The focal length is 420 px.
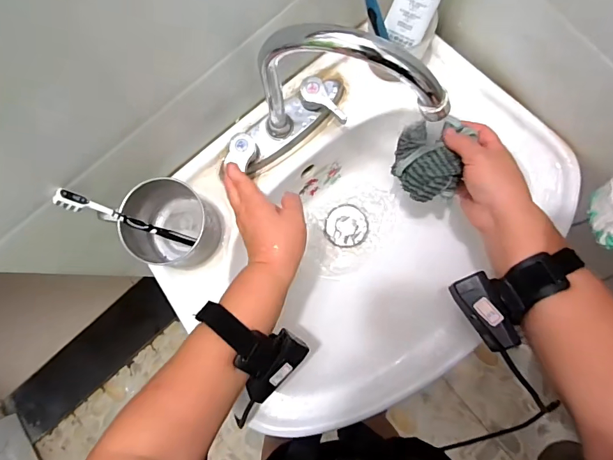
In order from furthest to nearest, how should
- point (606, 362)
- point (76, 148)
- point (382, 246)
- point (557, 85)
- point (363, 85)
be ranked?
point (382, 246)
point (363, 85)
point (557, 85)
point (76, 148)
point (606, 362)

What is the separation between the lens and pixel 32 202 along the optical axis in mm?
404

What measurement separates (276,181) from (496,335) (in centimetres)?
29.6

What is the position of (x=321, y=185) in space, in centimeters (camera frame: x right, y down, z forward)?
(2.1, -6.3, 60.3)

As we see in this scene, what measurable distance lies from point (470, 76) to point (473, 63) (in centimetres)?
2.0

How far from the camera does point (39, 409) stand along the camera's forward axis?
124.2 cm

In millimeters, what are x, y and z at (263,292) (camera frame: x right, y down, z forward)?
(-40, 59, 394)

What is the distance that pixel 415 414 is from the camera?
3.893 ft

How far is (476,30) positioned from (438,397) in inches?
40.46

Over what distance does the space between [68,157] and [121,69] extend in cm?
10.1

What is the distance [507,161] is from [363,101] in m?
0.20

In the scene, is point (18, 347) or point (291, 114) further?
point (18, 347)

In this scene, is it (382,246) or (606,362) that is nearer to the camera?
(606,362)

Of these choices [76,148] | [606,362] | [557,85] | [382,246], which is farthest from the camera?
[382,246]

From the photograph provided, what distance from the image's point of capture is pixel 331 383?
0.50 m

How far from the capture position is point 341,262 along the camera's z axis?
0.61 metres

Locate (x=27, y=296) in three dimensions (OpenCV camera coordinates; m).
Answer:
(-0.950, 0.227, 1.443)

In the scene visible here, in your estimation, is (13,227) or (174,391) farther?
(13,227)

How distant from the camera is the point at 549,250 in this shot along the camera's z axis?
36.3 centimetres

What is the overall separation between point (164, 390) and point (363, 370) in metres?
0.25

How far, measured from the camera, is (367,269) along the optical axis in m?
0.60

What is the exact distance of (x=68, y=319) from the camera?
4.947 ft

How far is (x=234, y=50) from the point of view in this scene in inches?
16.01
